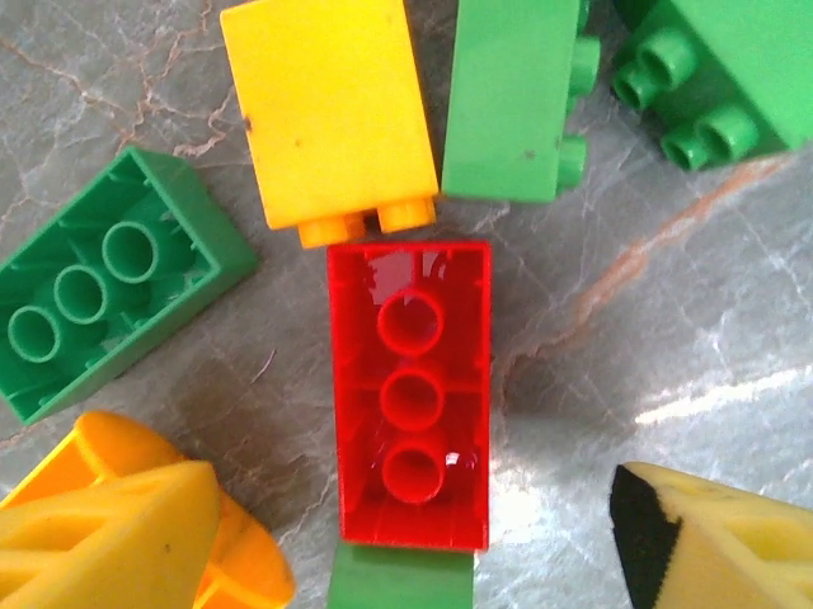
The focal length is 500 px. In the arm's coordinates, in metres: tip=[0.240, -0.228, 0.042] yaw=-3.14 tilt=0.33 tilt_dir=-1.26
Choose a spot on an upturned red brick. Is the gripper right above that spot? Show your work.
Upturned red brick: at (409, 393)
Spot straight below the gripper: (413, 461)
Error right in the image ≈ 0.000 m
Error up in the image ≈ 0.015 m
Image right, in the arm's axes = (cos(yaw), sin(yaw)) = (cos(-3.14), sin(-3.14)) = (-1.000, -0.002)
Image up, in the arm's axes = (-sin(yaw), cos(yaw)) = (0.002, -1.000)
Move = error right * image right + error up * image up = 0.000 * (-1.000, -0.002) + 0.015 * (0.002, -1.000) = (0.000, -0.015) m
Target = tip + move = (0.240, -0.228) + (0.000, -0.015) = (0.240, -0.243) m
Length of the move = sqrt(0.000^2 + (-0.015)^2) = 0.015 m
Lined up (within 0.02 m)? 0.015 < 0.02, so yes
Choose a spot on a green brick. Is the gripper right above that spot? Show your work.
Green brick: at (108, 286)
Spot straight below the gripper: (413, 461)
Error right in the image ≈ -0.066 m
Error up in the image ≈ 0.038 m
Image right, in the arm's axes = (cos(yaw), sin(yaw)) = (cos(-3.14), sin(-3.14)) = (-1.000, -0.002)
Image up, in the arm's axes = (-sin(yaw), cos(yaw)) = (0.002, -1.000)
Move = error right * image right + error up * image up = -0.066 * (-1.000, -0.002) + 0.038 * (0.002, -1.000) = (0.066, -0.038) m
Target = tip + move = (0.240, -0.228) + (0.066, -0.038) = (0.306, -0.266) m
Length of the move = sqrt(0.066^2 + (-0.038)^2) = 0.076 m
Lined up (within 0.02 m)? 0.076 >= 0.02, so no
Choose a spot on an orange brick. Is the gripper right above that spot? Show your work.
Orange brick: at (333, 109)
Spot straight below the gripper: (413, 461)
Error right in the image ≈ -0.011 m
Error up in the image ≈ 0.069 m
Image right, in the arm's axes = (cos(yaw), sin(yaw)) = (cos(-3.14), sin(-3.14)) = (-1.000, -0.002)
Image up, in the arm's axes = (-sin(yaw), cos(yaw)) = (0.002, -1.000)
Move = error right * image right + error up * image up = -0.011 * (-1.000, -0.002) + 0.069 * (0.002, -1.000) = (0.011, -0.069) m
Target = tip + move = (0.240, -0.228) + (0.011, -0.069) = (0.251, -0.297) m
Length of the move = sqrt(0.011^2 + (-0.069)^2) = 0.070 m
Lined up (within 0.02 m)? 0.070 >= 0.02, so no
